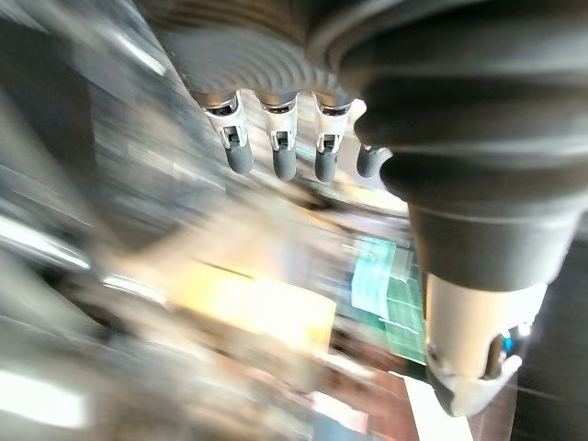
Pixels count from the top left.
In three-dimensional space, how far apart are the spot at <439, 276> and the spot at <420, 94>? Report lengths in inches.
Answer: Roughly 1.5 inches in a straight line.
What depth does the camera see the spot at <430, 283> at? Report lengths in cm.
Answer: Roughly 7.1 centimeters from the viewpoint.
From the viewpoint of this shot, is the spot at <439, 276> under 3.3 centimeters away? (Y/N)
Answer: N.
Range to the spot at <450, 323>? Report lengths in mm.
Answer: Roughly 72 millimeters from the viewpoint.
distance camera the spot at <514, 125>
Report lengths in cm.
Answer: About 4.2 centimeters.
